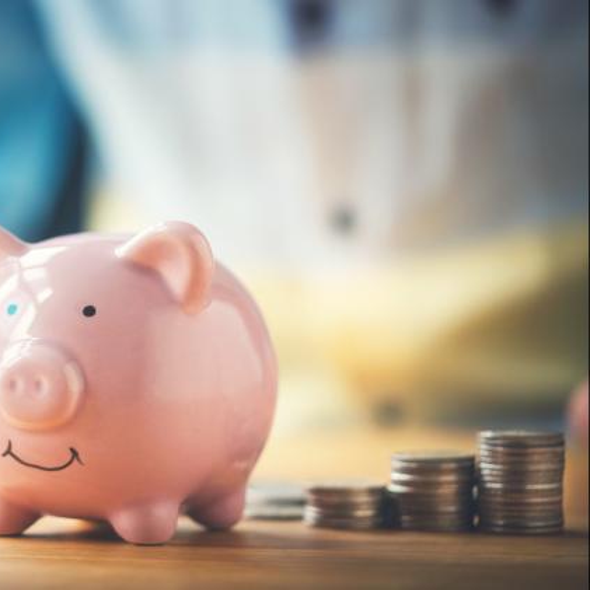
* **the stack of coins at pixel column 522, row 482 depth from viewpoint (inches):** 22
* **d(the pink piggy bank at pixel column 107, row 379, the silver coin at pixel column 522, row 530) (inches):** 5
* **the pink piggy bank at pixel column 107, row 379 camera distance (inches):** 21
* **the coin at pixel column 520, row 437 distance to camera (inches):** 22
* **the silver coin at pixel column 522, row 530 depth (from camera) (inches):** 22
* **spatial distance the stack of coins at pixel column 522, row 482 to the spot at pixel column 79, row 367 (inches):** 5
